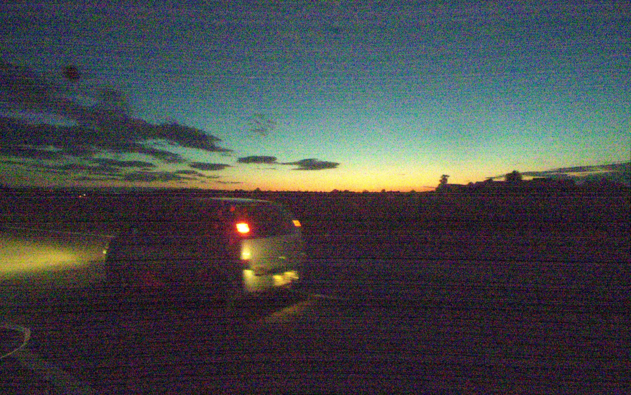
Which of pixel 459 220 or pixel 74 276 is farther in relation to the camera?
pixel 459 220

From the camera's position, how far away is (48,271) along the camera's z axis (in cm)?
756

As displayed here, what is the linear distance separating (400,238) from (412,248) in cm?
117

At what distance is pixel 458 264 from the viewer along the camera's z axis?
851 centimetres

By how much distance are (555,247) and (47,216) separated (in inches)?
1629

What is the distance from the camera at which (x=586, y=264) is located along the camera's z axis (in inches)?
333

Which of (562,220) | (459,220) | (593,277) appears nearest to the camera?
(593,277)

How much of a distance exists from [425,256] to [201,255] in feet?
23.9

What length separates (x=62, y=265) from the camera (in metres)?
8.21

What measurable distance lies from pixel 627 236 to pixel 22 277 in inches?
682

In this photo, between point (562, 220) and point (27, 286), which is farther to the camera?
point (562, 220)

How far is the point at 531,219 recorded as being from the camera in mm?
15053

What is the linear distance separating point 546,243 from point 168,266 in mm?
11567

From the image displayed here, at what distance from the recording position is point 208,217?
4.76m

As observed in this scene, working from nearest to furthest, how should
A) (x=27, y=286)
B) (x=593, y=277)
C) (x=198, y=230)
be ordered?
(x=198, y=230), (x=27, y=286), (x=593, y=277)

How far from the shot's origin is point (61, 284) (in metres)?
6.26

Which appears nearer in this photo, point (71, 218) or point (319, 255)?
point (319, 255)

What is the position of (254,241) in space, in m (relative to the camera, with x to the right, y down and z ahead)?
(-0.79, 0.46, 4.14)

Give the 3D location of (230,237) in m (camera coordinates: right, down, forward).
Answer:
(-1.26, 0.48, 4.73)

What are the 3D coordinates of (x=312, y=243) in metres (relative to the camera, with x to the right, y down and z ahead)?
(-0.05, 0.47, 4.00)

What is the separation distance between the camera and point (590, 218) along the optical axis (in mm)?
12405

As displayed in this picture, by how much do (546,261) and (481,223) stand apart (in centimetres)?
717

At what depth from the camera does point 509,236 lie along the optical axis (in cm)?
1246
